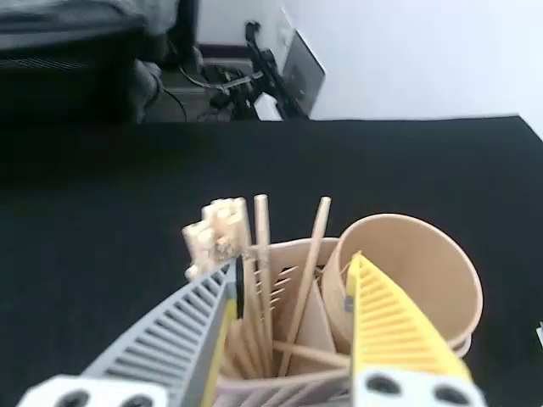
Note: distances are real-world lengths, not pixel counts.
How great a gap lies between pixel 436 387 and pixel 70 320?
32.9cm

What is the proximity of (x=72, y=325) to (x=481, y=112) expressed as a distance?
30.62 inches

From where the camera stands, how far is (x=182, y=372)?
8.0cm

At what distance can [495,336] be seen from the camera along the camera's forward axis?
1.320 ft

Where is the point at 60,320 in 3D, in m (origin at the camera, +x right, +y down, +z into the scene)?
(-0.170, 0.102, 0.327)

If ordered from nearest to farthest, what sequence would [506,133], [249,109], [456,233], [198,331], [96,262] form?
[198,331], [96,262], [456,233], [506,133], [249,109]

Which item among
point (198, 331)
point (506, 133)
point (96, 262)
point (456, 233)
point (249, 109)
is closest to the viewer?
point (198, 331)

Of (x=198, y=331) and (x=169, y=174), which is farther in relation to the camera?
(x=169, y=174)

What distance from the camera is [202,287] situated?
11.0 centimetres

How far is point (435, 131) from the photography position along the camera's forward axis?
61.2cm

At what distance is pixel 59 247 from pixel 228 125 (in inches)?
10.15

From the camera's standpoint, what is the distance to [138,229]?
39.6 centimetres

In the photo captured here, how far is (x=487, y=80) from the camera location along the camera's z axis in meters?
0.731

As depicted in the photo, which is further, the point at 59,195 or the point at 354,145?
the point at 354,145

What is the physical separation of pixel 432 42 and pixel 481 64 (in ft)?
0.422

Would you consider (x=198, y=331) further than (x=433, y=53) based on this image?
No

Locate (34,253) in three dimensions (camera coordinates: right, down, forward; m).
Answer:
(-0.211, 0.050, 0.357)

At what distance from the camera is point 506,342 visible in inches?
15.77

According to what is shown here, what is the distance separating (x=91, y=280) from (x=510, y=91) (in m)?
0.745

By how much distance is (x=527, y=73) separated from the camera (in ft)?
2.180

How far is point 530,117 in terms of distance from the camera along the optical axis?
67.5 cm

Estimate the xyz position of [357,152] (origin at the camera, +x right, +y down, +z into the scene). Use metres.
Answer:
(0.134, -0.065, 0.542)

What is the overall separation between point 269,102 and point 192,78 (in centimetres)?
46.1
